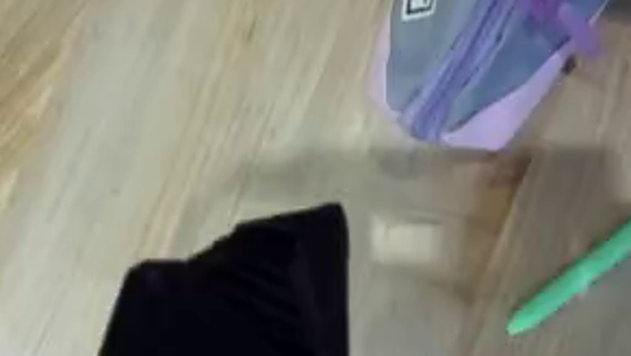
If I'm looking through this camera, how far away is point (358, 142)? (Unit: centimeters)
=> Approx. 37.3 cm
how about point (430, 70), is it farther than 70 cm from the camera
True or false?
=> False
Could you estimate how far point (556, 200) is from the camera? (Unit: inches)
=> Approx. 14.0 in
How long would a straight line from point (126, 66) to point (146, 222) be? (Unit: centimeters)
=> Approx. 7.8 cm
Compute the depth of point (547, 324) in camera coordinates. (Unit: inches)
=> Approx. 13.9 in
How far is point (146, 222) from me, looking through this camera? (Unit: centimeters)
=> Approx. 38.7 cm
